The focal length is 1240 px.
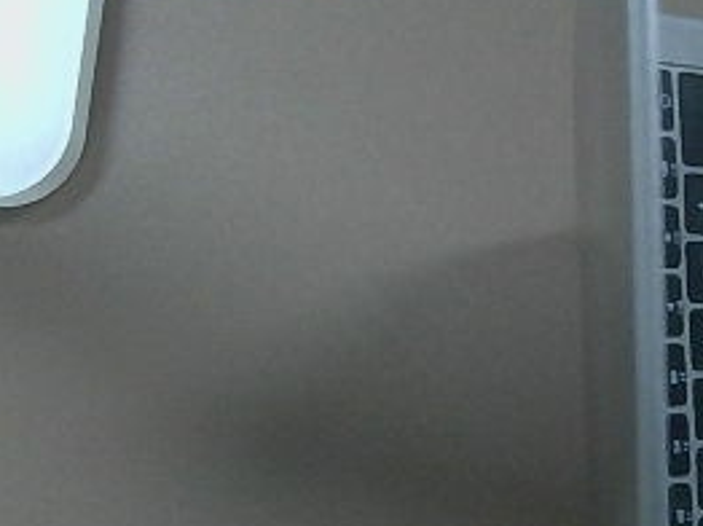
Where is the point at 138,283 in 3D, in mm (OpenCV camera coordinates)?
(-74, 8, 456)

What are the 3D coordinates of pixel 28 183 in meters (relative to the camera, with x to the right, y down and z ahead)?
(-0.109, -0.026, 0.456)

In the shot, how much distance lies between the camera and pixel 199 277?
45.3cm

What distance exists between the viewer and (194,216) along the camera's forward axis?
0.46 meters

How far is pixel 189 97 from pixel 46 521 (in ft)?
0.51

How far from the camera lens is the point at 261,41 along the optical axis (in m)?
0.47

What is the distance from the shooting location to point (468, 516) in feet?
1.40

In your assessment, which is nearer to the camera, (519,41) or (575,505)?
(575,505)

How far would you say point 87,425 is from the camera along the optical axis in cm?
45.0

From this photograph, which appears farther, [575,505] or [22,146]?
[22,146]

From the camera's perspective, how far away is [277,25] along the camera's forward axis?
0.47 metres

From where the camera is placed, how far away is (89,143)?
0.47 m

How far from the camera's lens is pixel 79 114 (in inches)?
18.16

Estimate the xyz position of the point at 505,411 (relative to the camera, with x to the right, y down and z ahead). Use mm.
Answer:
(53, 52, 430)

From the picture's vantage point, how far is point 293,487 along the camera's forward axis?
0.44 m

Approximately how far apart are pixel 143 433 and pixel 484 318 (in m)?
0.12

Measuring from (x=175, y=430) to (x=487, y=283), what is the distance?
12.0 centimetres

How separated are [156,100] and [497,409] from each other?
0.16m

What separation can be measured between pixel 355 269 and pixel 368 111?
2.26 inches

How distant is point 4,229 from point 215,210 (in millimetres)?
74
